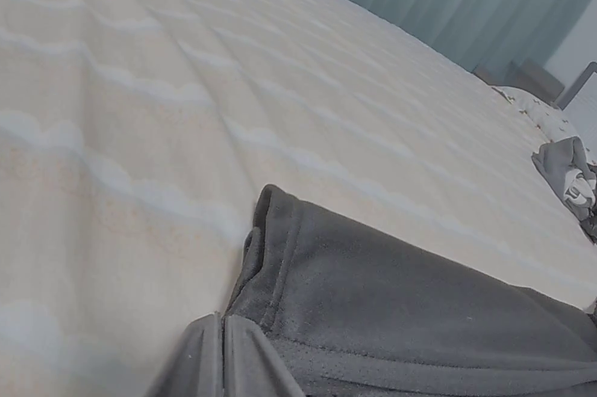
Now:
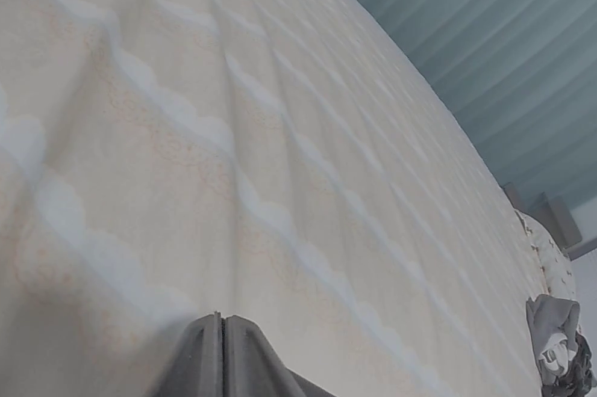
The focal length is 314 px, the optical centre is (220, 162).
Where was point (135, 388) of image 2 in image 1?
[213, 270]
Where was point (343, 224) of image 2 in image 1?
[322, 129]
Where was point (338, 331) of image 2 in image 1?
[351, 201]
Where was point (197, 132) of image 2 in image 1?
[180, 98]
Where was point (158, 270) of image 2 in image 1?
[194, 191]
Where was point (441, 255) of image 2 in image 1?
[423, 133]
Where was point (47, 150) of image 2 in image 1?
[83, 141]
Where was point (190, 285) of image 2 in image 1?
[221, 194]
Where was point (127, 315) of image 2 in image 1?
[186, 224]
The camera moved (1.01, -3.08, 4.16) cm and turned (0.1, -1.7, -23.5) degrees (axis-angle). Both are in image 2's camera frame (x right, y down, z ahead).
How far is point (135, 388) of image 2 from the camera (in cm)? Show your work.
Same point in image 1: (213, 270)
Lens distortion: too large to triangulate
Depth ≈ 8.4 cm
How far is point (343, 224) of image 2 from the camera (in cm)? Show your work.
Same point in image 1: (322, 129)
Lens distortion: too large to triangulate
Depth ≈ 19.7 cm
